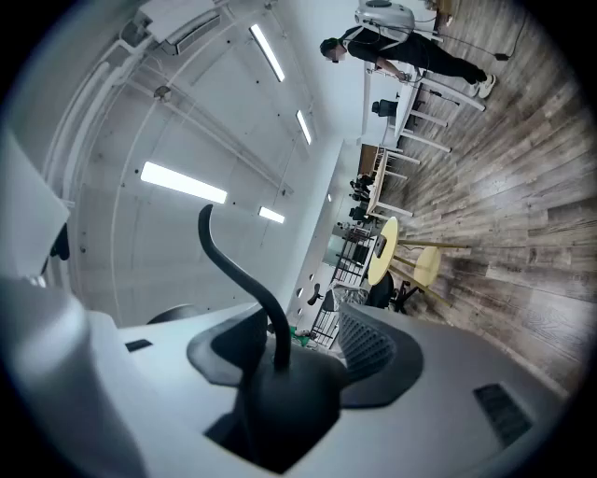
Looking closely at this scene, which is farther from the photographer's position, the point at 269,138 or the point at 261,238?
the point at 261,238

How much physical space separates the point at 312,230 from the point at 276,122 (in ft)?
12.008

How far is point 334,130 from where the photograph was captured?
15.424 feet

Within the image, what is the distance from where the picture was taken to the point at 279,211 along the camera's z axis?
5.222m

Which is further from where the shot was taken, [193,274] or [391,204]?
[391,204]

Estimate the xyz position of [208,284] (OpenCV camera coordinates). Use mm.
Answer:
(-2526, 1327, 3378)

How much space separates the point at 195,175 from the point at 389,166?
672.7 cm

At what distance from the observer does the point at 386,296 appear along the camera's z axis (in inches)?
52.24

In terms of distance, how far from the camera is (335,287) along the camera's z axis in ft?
6.507

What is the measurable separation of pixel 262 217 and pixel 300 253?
1.945m

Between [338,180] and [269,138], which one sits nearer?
[269,138]

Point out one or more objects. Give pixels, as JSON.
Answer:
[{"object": "thin curved spout", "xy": [233, 270]}]

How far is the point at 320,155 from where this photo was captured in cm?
516.3

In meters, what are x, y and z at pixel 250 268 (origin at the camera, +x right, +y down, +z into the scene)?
(-1.807, 1.174, 4.914)

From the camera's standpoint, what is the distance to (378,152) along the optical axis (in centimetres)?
472.6

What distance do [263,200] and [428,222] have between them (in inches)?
161.91

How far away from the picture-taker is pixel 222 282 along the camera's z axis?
3854 millimetres

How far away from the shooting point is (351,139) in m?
4.900
